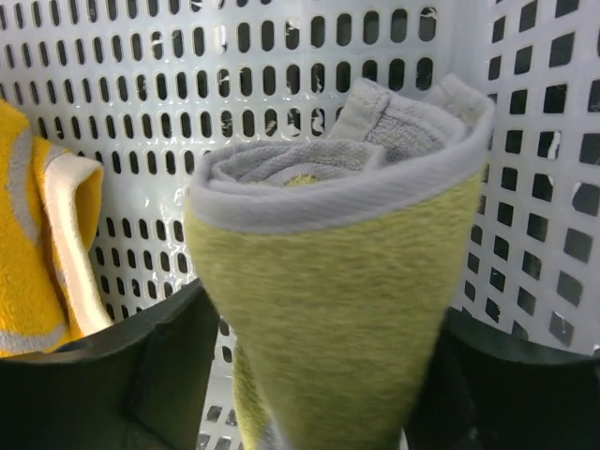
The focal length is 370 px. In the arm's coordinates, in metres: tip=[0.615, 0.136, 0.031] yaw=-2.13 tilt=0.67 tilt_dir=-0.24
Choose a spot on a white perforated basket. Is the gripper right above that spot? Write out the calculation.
White perforated basket: at (142, 84)
Going straight down, the gripper lands at: (309, 262)
Gap right in the image: about -0.071 m
Gap up in the image: about 0.078 m
Image right, in the arm's axes = (cos(yaw), sin(yaw)) = (cos(-2.13), sin(-2.13)) = (-0.531, -0.848)
Image up, in the arm's axes = (-sin(yaw), cos(yaw)) = (0.848, -0.531)
Move = gap right * image right + gap up * image up = -0.071 * (-0.531, -0.848) + 0.078 * (0.848, -0.531) = (0.104, 0.019) m
Goal = tip + move = (0.615, 0.136) + (0.104, 0.019) = (0.719, 0.155) m
Length of the move = sqrt(0.104^2 + 0.019^2) = 0.106 m
Lined up (within 0.02 m)? 0.106 >= 0.02, so no
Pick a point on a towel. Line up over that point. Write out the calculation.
Towel: at (325, 244)
Going straight down, the gripper lands at: (309, 262)
Gap right in the image: about 0.024 m
Gap up in the image: about 0.036 m
Image right, in the arm's axes = (cos(yaw), sin(yaw)) = (cos(-2.13), sin(-2.13)) = (-0.531, -0.848)
Image up, in the arm's axes = (-sin(yaw), cos(yaw)) = (0.848, -0.531)
Move = gap right * image right + gap up * image up = 0.024 * (-0.531, -0.848) + 0.036 * (0.848, -0.531) = (0.018, -0.039) m
Goal = tip + move = (0.615, 0.136) + (0.018, -0.039) = (0.633, 0.097) m
Length of the move = sqrt(0.018^2 + (-0.039)^2) = 0.043 m
Lined up to begin with (within 0.02 m)? 0.043 >= 0.02, so no
